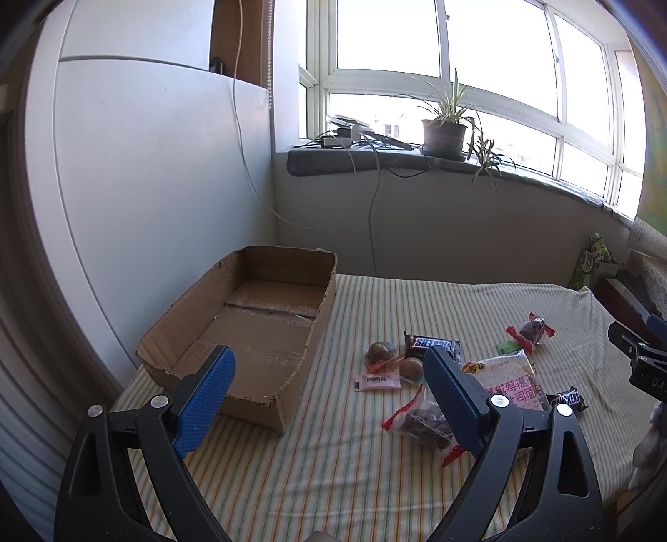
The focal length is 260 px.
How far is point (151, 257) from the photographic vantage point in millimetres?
291

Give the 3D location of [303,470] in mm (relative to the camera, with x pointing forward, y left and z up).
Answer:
(170, 21, -162)

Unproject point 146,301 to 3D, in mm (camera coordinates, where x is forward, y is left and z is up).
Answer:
(285, 248, -34)

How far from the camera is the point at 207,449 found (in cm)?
17.7

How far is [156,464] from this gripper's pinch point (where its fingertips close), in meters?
0.101

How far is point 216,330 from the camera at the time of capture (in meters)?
0.316

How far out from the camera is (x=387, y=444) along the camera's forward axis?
0.624 feet

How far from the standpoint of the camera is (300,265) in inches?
15.67

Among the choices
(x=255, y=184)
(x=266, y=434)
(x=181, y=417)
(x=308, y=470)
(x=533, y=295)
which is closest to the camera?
(x=181, y=417)

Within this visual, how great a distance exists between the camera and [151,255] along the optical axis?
0.955 feet

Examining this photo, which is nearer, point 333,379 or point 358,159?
point 333,379

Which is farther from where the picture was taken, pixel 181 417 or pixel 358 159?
pixel 358 159

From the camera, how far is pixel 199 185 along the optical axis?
38.3cm

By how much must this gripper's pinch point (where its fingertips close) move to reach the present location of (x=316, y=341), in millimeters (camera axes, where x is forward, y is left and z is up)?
(144, 13, -36)

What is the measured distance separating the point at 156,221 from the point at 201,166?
14.2cm

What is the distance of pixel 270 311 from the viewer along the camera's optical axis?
35.0 cm

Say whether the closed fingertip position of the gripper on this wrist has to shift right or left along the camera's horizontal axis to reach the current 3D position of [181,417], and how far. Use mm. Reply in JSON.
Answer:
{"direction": "left", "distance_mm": 46}

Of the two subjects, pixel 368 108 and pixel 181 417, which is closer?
pixel 181 417

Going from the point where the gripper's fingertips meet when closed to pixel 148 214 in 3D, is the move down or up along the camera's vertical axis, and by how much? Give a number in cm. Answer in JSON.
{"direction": "up", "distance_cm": 11.8}

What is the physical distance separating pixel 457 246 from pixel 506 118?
1.102 metres

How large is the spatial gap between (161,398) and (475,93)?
167.7 centimetres

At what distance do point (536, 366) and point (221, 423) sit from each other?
380 mm

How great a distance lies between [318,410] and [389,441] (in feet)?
0.243

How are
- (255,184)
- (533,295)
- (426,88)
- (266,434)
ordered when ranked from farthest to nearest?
(426,88) > (255,184) > (533,295) > (266,434)

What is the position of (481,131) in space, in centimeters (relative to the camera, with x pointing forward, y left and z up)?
(53.7, -42.6, 40.5)

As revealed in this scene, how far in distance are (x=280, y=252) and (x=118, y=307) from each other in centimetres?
25.5

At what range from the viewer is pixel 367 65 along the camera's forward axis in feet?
3.426
